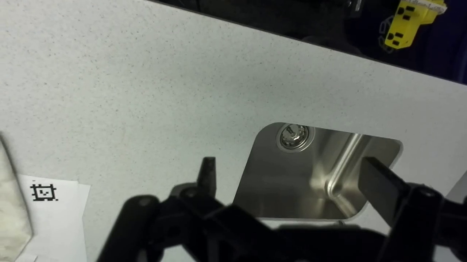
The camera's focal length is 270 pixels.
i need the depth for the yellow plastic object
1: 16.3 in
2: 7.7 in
1
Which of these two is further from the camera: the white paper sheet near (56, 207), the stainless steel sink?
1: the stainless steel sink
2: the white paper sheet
1
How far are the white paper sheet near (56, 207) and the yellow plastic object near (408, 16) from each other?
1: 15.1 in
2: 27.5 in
2
